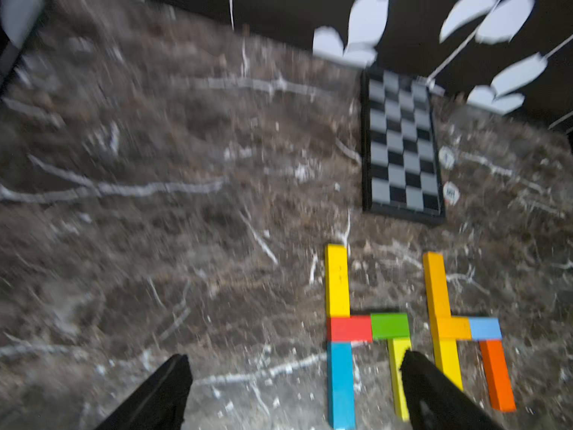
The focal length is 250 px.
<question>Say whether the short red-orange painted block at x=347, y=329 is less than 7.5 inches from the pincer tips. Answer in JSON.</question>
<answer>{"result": false}</answer>
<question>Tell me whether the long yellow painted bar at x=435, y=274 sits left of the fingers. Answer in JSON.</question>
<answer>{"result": false}</answer>
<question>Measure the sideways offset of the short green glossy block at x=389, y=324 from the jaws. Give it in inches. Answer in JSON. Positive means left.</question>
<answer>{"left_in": -5.4}</answer>
